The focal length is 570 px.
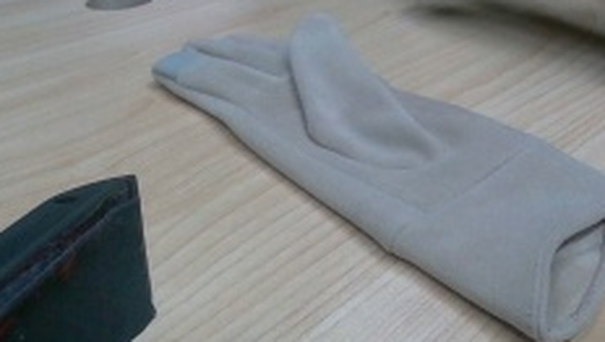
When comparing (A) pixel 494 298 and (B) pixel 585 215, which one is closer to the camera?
(A) pixel 494 298

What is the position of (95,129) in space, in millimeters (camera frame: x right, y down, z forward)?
(-95, -19, 277)

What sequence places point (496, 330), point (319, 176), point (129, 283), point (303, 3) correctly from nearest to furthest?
point (129, 283)
point (496, 330)
point (319, 176)
point (303, 3)

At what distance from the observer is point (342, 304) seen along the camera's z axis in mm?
173

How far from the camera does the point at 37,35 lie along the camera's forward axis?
1.264 feet

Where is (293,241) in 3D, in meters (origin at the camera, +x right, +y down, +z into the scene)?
(-0.003, 0.025, 0.199)

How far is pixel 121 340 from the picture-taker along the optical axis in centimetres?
8.5

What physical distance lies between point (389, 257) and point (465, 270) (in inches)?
1.00

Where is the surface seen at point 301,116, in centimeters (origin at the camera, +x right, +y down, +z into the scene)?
(0.0, -2.6, 27.1)

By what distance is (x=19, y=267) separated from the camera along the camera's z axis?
0.07 m

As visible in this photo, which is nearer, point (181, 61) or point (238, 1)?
point (181, 61)

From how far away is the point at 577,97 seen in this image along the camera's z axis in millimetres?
269

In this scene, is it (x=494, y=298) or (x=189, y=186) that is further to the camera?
(x=189, y=186)

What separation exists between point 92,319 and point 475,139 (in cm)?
19.7

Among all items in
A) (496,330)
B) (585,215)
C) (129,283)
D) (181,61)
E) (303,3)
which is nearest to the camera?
(129,283)

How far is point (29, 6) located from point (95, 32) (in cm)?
9.0

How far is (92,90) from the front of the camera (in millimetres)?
311

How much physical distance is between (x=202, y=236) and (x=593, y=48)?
9.94 inches

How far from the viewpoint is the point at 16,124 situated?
11.22 inches

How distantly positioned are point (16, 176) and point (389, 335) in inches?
6.76

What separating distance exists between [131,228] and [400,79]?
0.756 feet

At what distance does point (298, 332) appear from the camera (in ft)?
0.54

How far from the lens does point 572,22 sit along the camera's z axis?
354mm
